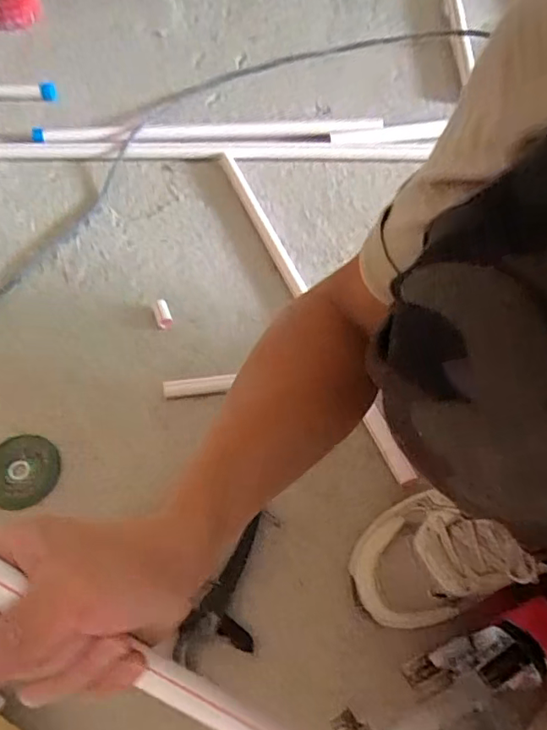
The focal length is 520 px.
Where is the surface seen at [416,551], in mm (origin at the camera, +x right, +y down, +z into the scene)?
(132, 178, 500)

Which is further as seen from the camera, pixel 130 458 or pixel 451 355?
pixel 130 458

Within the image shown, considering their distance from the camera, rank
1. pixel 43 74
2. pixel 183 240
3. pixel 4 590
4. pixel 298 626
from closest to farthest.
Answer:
pixel 4 590, pixel 298 626, pixel 183 240, pixel 43 74

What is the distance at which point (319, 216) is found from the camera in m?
0.834

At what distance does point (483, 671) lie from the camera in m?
0.410

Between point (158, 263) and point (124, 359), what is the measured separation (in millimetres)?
175

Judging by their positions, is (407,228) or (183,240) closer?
(407,228)

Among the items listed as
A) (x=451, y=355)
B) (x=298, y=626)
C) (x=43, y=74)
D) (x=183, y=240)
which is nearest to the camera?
(x=451, y=355)

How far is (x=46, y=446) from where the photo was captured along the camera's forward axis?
23.20 inches

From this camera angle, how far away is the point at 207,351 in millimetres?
702

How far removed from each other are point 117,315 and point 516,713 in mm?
630

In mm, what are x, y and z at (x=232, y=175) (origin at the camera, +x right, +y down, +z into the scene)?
(-73, -310, 902)

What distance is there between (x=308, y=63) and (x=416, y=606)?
103.0cm

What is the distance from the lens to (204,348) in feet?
2.309

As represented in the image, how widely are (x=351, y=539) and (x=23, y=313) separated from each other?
52.7cm

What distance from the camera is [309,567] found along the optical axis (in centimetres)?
54.6

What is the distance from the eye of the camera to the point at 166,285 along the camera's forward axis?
0.753 metres

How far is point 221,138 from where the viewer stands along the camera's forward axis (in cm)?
93.6

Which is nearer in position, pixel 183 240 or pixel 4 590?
pixel 4 590

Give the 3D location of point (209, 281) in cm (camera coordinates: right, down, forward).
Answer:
(-9.7, -11.9, 77.1)

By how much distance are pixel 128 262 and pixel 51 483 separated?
1.179 feet

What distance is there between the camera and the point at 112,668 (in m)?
0.234

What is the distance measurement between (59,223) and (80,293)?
166 mm
